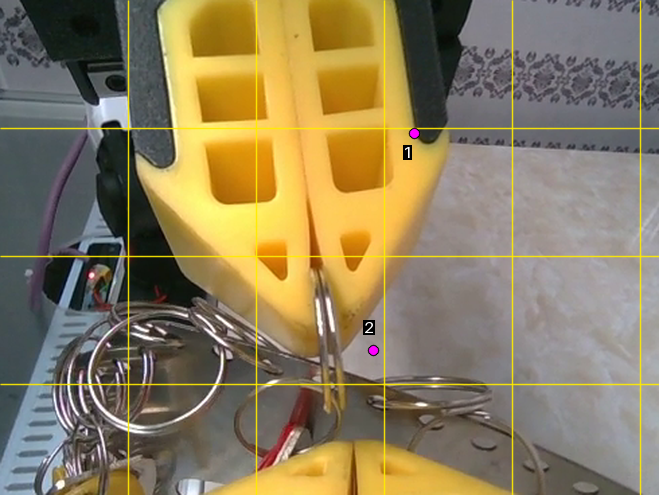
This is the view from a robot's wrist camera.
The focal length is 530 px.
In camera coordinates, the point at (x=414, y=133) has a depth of 9 cm.
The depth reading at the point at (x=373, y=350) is 44 cm.
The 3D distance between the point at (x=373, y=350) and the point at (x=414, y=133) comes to 37 cm.
